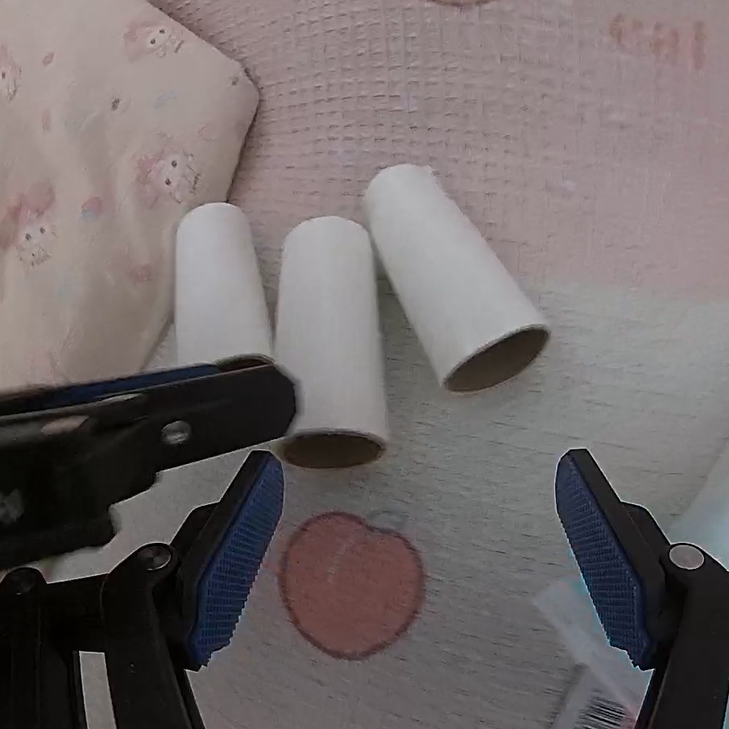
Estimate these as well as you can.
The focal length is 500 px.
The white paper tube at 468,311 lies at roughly 172 millimetres from the camera.
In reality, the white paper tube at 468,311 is 40 millimetres wide.
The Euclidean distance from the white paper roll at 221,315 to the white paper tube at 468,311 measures 98 millimetres.
